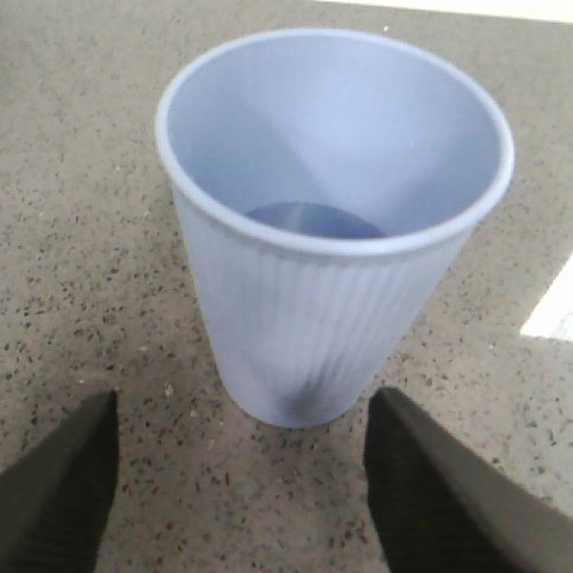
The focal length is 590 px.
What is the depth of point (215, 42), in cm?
36.6
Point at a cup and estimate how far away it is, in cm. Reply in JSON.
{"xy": [337, 160], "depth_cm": 17.9}
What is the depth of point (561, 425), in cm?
20.8
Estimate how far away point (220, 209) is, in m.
0.119
